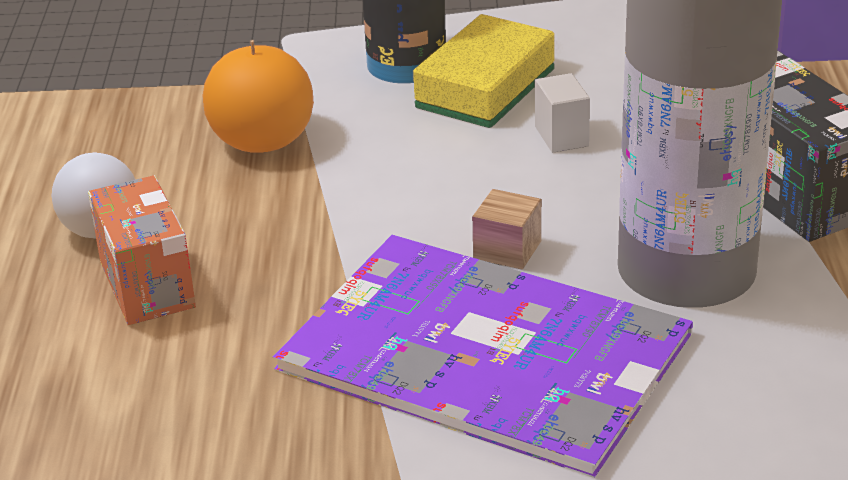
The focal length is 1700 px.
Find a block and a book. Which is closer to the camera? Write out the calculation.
Block: pixel (562, 112), depth ~ 118.2 cm
Book: pixel (488, 352), depth ~ 100.1 cm
Comparison: 100.1 < 118.2
Closer to the camera: book
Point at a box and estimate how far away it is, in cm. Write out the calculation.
Pixel: (142, 249)
Edges: (127, 182), (159, 316)
Size in the image = sqrt((159 - 127)**2 + (316 - 182)**2) = 138 px
Actual size ~ 9.1 cm
Distance from the camera = focal length * actual size / size in the image = 1700 * 9.1 / 138 = 112.1 cm
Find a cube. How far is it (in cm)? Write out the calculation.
Pixel: (507, 228)
Edges: (499, 264), (514, 193)
Size in the image = sqrt((514 - 499)**2 + (264 - 193)**2) = 73 px
Actual size ~ 4.7 cm
Distance from the camera = focal length * actual size / size in the image = 1700 * 4.7 / 73 = 109.5 cm
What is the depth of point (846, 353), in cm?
100.4
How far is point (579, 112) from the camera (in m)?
1.185
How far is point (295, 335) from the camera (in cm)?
102.1
